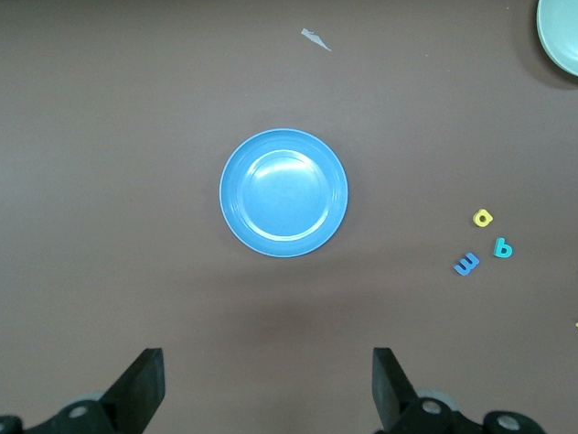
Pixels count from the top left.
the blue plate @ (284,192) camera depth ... 56.2 cm
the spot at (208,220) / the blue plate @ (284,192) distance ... 13.3 cm
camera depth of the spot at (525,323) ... 57.5 cm
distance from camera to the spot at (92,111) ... 56.5 cm
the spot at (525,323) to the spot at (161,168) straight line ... 64.7 cm
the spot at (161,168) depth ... 57.0 cm
